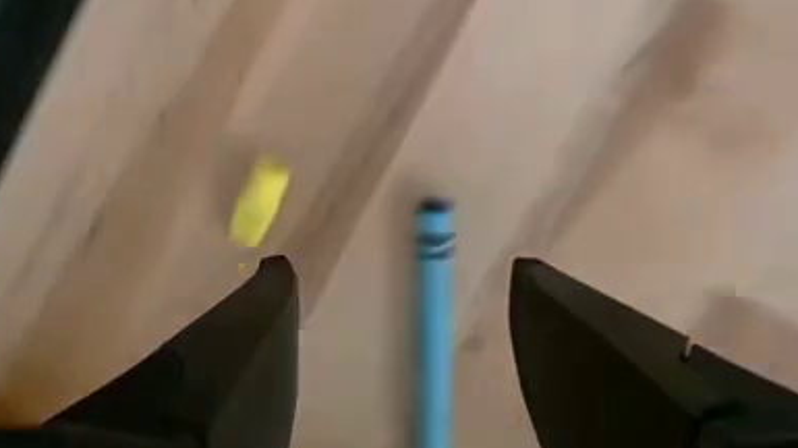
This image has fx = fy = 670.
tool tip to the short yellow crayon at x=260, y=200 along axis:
6.5 cm
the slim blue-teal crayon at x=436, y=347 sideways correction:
1.1 cm to the right
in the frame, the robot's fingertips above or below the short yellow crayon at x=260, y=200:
below
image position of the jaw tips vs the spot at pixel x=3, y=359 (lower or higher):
higher
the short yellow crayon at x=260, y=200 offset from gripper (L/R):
3.4 cm to the left
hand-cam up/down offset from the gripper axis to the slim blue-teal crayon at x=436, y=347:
4.6 cm down
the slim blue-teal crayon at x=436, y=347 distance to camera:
17.0 cm
